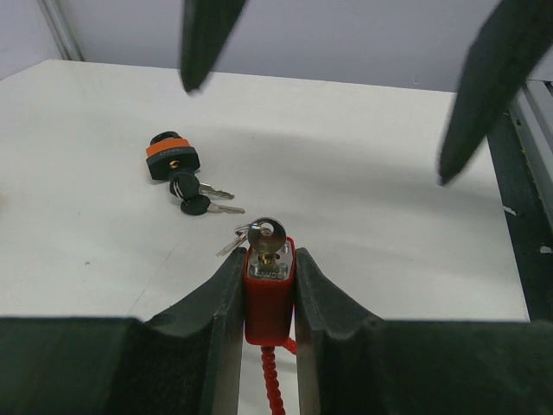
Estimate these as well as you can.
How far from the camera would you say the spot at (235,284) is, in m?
0.102m.

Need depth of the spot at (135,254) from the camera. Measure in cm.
25.0cm.

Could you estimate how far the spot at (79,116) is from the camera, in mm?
425mm.

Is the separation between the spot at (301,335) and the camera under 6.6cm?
Nope.

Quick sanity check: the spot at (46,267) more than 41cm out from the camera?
Nope.

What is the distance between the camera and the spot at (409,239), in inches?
9.9in.

